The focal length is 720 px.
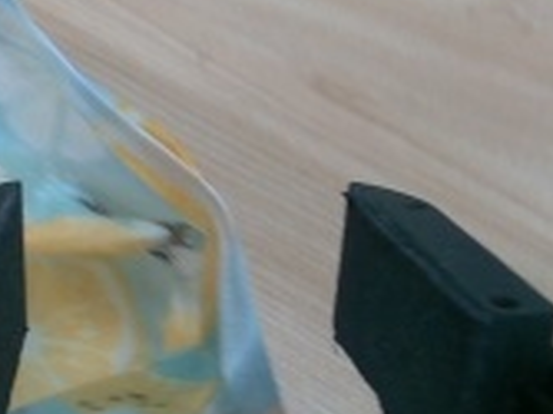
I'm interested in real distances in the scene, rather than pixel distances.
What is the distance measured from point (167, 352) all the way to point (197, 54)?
10.2 cm

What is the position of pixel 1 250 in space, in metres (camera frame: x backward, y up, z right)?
(-0.083, -0.005, -0.033)

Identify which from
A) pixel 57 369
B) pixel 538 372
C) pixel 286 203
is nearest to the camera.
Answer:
pixel 538 372

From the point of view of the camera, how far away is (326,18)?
247mm

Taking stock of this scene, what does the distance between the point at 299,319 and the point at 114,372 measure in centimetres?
5.0

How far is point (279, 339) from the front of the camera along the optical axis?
18.9cm

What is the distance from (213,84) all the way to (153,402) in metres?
0.10

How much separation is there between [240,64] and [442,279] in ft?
0.53

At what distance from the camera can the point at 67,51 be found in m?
0.23

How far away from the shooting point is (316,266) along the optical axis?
0.660 feet

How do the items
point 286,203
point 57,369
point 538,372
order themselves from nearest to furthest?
point 538,372 → point 57,369 → point 286,203

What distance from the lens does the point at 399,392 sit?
0.298 feet

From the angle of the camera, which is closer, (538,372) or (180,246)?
(538,372)

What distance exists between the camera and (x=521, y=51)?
0.25m

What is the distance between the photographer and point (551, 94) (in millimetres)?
241

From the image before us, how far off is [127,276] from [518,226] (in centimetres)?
10.9

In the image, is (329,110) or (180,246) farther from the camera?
(329,110)

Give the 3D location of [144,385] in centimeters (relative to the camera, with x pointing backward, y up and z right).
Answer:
(-17.4, -4.4, -3.2)

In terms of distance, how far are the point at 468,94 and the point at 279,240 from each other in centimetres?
7.9

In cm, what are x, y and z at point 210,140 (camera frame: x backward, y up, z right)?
(-21.7, 2.0, -2.0)

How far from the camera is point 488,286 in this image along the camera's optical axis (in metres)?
0.08

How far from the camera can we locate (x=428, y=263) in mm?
86

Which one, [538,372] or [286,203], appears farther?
[286,203]
